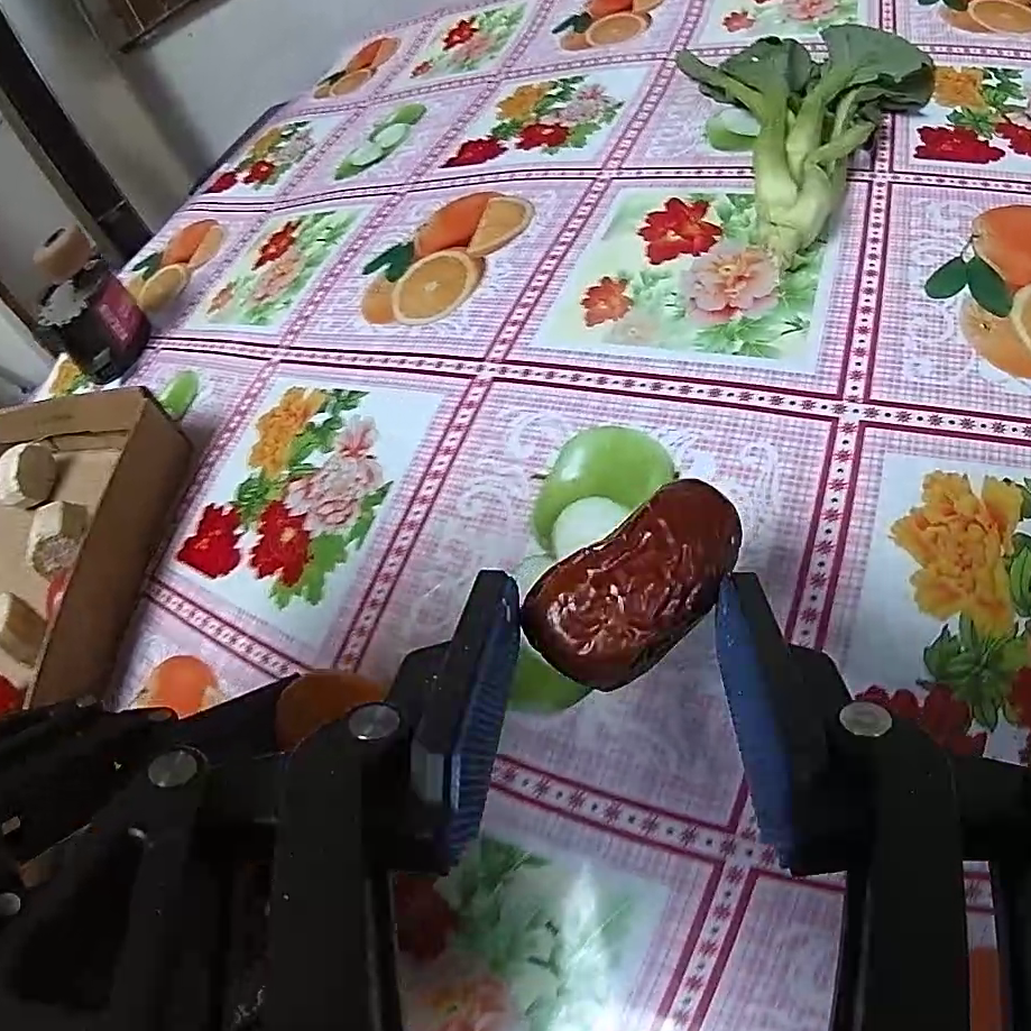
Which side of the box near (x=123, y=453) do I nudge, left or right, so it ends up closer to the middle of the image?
left
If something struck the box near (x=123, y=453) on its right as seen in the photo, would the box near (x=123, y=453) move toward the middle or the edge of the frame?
the edge
